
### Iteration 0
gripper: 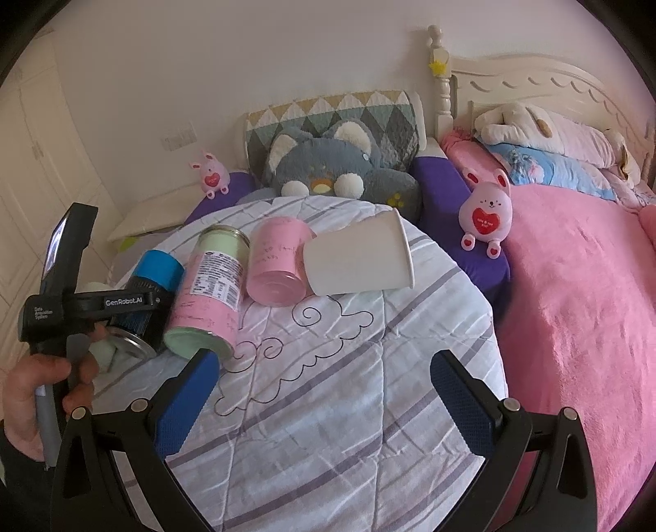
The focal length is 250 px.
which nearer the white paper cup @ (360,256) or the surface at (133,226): white paper cup @ (360,256)
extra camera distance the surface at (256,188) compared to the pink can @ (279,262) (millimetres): 726
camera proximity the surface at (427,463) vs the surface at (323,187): surface at (427,463)

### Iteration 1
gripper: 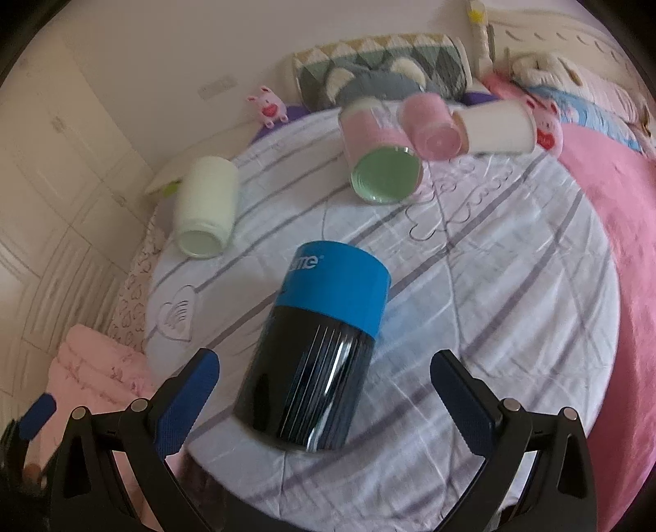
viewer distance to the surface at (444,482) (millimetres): 100
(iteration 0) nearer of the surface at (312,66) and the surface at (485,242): surface at (485,242)
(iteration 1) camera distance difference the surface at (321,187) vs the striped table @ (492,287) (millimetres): 114
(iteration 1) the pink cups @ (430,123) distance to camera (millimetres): 207
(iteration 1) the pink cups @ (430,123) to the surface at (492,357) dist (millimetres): 225
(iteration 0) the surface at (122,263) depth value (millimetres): 984
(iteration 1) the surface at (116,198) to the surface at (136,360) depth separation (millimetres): 720
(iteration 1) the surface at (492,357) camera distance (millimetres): 130
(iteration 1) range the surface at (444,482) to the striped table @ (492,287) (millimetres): 136
